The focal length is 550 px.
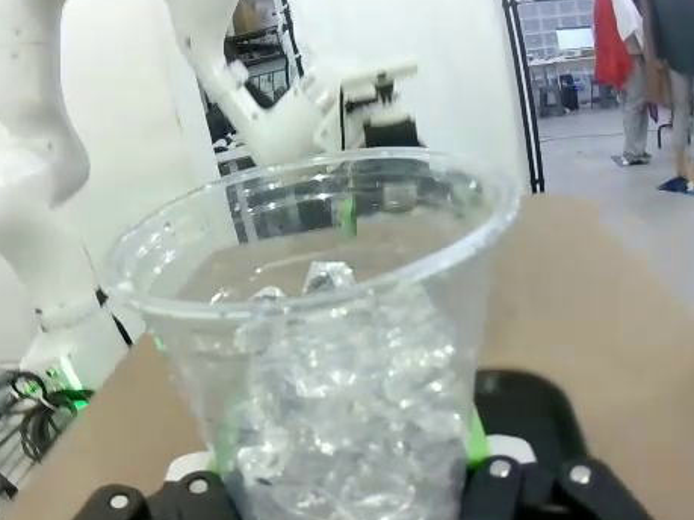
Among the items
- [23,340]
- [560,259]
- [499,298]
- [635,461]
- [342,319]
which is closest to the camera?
[342,319]

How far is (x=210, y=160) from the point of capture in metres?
1.785

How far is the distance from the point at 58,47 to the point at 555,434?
0.707 meters

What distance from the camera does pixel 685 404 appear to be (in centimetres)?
33.4

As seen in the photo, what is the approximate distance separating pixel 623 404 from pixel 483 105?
2.015 metres

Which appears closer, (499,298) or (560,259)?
(499,298)

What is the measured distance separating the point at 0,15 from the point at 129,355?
0.457 m

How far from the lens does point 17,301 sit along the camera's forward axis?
76.97 inches

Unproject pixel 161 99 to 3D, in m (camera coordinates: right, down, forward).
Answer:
(-0.572, -0.498, 1.553)

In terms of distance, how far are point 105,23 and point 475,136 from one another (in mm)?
1535

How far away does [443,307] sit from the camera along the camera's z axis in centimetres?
8.6

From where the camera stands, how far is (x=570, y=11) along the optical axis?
5.332 metres

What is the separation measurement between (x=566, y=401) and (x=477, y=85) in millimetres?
2020

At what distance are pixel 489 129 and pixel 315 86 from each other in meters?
1.807

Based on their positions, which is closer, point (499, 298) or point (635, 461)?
point (635, 461)

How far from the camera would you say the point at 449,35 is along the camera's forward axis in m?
2.083

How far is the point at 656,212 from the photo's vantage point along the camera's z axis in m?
2.978

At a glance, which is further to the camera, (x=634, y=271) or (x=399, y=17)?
(x=399, y=17)

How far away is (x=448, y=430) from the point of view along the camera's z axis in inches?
3.80

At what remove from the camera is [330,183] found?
0.144m

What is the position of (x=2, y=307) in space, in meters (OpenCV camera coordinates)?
(-1.456, 0.215, 1.967)

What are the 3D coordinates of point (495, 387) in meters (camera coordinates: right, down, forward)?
(0.117, 0.100, 0.406)

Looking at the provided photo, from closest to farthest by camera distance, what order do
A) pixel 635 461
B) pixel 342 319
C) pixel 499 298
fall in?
pixel 342 319
pixel 635 461
pixel 499 298
